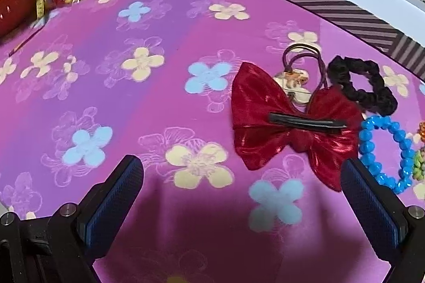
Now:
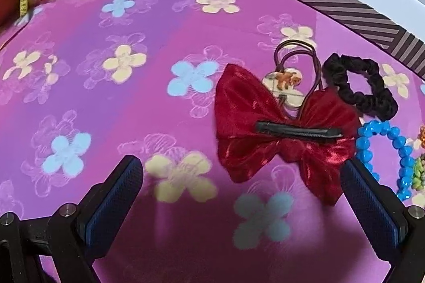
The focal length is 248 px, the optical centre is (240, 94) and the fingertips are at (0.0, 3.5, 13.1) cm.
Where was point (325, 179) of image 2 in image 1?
[332, 167]
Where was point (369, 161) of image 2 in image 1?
[371, 151]
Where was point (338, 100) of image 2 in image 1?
[342, 97]
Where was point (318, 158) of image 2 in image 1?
[325, 147]
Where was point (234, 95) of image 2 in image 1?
[249, 90]
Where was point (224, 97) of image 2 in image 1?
[240, 91]
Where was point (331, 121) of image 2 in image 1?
[336, 115]
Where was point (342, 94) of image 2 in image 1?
[346, 91]
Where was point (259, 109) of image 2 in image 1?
[271, 102]
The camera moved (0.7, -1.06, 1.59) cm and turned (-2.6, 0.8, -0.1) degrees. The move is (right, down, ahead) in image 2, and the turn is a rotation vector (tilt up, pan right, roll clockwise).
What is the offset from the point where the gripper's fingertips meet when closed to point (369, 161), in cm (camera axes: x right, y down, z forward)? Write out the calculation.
In image 1: (371, 151)
Lens distortion: noticeable, but triangulation still works here
Corrected for the turn = (371, 151) rotated by (2.6, -0.8, 0.1) degrees = (365, 139)
Shift in y = 139 - 161 = -22 px
Pixels from centre = 139 - 94 = 45 px
Depth = (focal length × move down - pixels from centre × move ahead) / shift = (248 × (-1.06) - 45 × 1.59) / (-22) = (-262.88 - 71.55) / (-22) = -334.43 / (-22) = 15.2 cm
Right of the camera ≈ 9.0 cm
Down from the camera ≈ 4.7 cm
From the fingertips = (right, down, depth) - fingertips = (9.0, 4.7, 15.2) - (0.0, 3.5, 13.1) = (9.0, 1.2, 2.1) cm
Is that point where the fingertips would close? no
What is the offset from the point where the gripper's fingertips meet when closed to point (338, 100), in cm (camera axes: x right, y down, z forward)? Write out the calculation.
In image 1: (342, 97)
Lens distortion: small
Corrected for the turn = (342, 97) rotated by (2.6, -0.8, 0.1) degrees = (338, 86)
Shift in y = 86 - 100 = -14 px
Pixels from centre = 86 - 94 = -8 px
Depth = (focal length × move down - pixels from centre × move ahead) / shift = (248 × (-1.06) - (-8) × 1.59) / (-14) = (-262.88 - (-12.72)) / (-14) = -250.16 / (-14) = 17.9 cm
Right of the camera ≈ 7.5 cm
Down from the camera ≈ 0.5 cm
From the fingertips = (right, down, depth) - fingertips = (7.5, 0.5, 17.9) - (0.0, 3.5, 13.1) = (7.5, -3.0, 4.8) cm
Is that point where the fingertips would close? no
